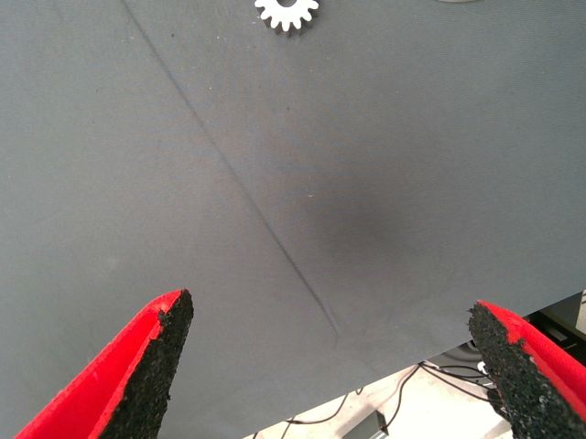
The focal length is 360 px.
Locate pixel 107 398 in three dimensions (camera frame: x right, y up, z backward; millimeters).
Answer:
(-35, -32, -65)

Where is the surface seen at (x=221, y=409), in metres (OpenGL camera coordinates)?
(-0.077, -0.184, -0.349)

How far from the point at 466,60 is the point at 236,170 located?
185 millimetres

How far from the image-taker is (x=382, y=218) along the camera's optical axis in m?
0.286

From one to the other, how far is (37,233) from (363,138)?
0.280 metres

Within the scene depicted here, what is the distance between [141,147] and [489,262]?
0.296 meters

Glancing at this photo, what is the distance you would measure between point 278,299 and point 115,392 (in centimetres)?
24.9

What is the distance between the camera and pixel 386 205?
0.929ft

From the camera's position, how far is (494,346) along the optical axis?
0.286 ft

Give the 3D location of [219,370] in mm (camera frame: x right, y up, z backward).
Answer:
(-75, -140, -335)

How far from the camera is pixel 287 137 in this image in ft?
0.883

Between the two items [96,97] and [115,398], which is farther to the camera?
[96,97]

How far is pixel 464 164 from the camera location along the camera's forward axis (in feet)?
0.893

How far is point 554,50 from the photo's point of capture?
0.247 meters

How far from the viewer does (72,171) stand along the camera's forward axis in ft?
0.918

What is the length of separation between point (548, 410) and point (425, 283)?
242 mm

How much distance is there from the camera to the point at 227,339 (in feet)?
1.063

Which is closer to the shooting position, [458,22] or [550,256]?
[458,22]

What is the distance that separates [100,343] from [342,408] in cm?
132.7

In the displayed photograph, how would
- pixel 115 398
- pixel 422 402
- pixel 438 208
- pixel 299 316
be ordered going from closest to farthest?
pixel 115 398 < pixel 438 208 < pixel 299 316 < pixel 422 402

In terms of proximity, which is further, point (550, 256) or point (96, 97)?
point (550, 256)

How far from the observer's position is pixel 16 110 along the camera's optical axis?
0.875 feet

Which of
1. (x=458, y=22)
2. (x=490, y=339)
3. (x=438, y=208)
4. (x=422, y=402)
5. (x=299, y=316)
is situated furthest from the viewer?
(x=422, y=402)
